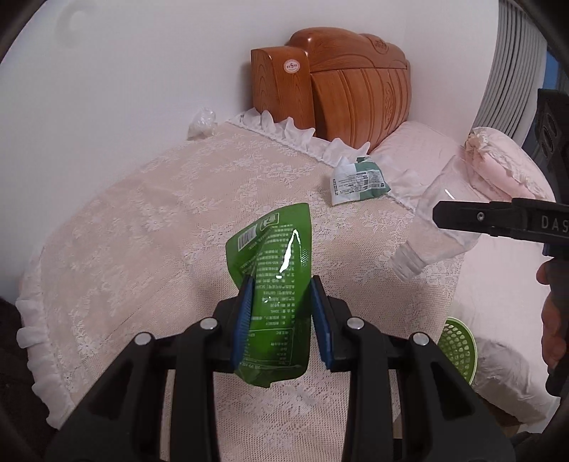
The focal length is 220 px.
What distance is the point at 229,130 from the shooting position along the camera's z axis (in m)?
0.470

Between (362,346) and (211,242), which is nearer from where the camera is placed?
(362,346)

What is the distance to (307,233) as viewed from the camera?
120mm

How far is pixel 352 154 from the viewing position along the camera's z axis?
385 millimetres

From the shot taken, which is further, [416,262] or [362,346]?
[416,262]

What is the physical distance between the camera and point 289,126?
1.469 feet

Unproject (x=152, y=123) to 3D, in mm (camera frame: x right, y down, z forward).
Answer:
(-269, -228, 360)

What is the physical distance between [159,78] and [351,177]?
0.414 meters

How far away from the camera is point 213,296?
0.744ft

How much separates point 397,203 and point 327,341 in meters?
0.305

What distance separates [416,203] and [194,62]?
0.517 meters

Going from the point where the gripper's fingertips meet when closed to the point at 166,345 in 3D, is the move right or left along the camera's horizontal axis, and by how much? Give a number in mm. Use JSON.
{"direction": "left", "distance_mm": 44}

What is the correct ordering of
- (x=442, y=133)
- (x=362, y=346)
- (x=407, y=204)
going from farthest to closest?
1. (x=442, y=133)
2. (x=407, y=204)
3. (x=362, y=346)

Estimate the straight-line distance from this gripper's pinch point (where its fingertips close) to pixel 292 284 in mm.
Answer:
24

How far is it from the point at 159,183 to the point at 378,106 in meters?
0.915

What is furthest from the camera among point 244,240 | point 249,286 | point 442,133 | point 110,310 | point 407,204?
point 442,133

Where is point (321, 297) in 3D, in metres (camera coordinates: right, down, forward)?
(0.019, 0.031, 0.097)

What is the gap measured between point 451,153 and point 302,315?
5.304 feet

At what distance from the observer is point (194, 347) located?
0.062 meters

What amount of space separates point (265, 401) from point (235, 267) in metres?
0.135

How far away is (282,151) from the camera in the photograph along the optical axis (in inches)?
16.02

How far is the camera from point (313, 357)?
18.4 cm

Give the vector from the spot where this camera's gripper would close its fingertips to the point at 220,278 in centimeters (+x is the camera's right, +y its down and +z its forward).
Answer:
(-6.9, 1.9, 11.1)

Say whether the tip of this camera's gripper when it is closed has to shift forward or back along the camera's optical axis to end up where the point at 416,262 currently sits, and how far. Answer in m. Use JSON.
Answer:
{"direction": "forward", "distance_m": 0.026}

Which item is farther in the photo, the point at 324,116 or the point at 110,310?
the point at 324,116

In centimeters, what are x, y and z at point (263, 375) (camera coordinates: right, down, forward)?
(-0.9, 7.5, 9.7)

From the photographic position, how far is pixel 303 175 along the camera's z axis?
357 millimetres
